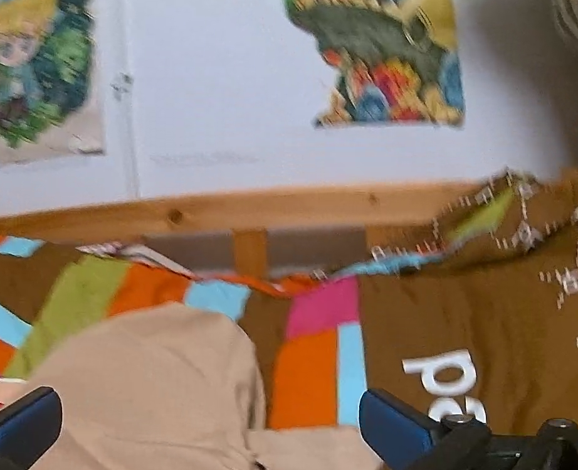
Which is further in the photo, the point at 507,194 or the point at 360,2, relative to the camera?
the point at 360,2

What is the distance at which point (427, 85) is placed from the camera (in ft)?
2.188

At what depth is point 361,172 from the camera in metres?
0.703

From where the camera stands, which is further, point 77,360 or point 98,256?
point 98,256

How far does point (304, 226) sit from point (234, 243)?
103 millimetres

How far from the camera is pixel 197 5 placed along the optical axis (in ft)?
2.231

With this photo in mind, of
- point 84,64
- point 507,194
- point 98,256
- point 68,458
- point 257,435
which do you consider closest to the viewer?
point 68,458

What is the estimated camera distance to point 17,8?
701mm

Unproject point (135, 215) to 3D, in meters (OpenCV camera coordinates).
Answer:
(-0.228, -0.031, 0.678)

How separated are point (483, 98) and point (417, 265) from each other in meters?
0.296

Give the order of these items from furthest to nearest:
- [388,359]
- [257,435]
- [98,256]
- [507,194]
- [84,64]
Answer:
[84,64], [98,256], [507,194], [388,359], [257,435]

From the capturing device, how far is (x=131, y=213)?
26.66 inches

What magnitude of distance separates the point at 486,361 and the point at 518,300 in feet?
0.260

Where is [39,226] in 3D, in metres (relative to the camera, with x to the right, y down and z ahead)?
(-0.404, -0.020, 0.691)

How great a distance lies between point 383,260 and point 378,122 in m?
0.213

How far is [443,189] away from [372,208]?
103 mm

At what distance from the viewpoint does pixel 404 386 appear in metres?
0.410

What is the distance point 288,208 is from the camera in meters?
0.652

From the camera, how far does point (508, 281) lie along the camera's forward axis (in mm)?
469

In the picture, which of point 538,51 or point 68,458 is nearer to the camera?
point 68,458

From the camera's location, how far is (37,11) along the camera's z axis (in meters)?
0.700

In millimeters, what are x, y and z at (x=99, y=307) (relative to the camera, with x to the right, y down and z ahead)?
(-238, 90, 554)

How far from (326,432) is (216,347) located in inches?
5.26
